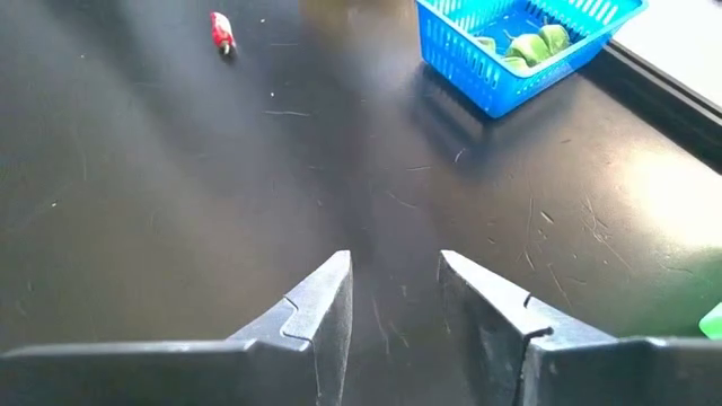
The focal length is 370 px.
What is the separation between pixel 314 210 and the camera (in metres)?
0.25

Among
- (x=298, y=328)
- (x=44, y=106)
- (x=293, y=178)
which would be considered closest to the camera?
(x=298, y=328)

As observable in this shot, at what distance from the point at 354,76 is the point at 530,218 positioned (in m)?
0.18

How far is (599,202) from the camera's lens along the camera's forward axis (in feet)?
0.85

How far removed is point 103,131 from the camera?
271 millimetres

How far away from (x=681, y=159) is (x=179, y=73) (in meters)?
0.41

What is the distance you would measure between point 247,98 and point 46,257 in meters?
0.17

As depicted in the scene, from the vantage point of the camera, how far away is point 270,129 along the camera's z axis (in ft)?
0.92

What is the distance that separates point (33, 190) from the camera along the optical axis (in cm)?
24.3

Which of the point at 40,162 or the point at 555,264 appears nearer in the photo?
the point at 555,264

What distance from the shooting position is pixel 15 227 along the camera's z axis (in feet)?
0.75

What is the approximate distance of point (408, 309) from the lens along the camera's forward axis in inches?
8.48

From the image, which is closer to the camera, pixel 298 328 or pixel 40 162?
pixel 298 328

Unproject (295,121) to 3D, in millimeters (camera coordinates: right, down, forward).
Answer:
(-57, -64, 284)

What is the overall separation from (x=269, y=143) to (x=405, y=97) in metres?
0.12

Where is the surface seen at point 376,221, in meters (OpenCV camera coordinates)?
(0.005, 0.012, 0.244)

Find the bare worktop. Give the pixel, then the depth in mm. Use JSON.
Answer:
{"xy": [169, 203], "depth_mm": 243}

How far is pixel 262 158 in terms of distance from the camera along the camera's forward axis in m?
0.27
